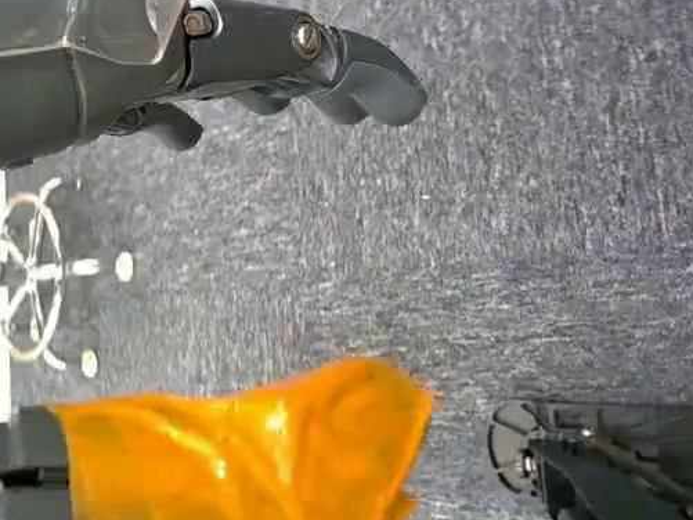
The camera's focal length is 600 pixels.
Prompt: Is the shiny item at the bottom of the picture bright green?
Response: No, the shiny item at the bottom is orange.

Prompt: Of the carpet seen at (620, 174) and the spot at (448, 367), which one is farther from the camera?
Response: spot at (448, 367)

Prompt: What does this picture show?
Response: A dark robotic hand reaches in at the top over a grey carpeted floor, with a shiny orange item at the bottom left, a pale wheeled base at the left edge and a black mechanical object at the lower right.

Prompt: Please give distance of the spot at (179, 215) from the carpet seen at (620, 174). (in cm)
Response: 63.0

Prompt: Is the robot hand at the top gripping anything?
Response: No, the fingers that can be seen at the top don't appear to be holding anything.

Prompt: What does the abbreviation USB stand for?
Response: Universal Serial Bus

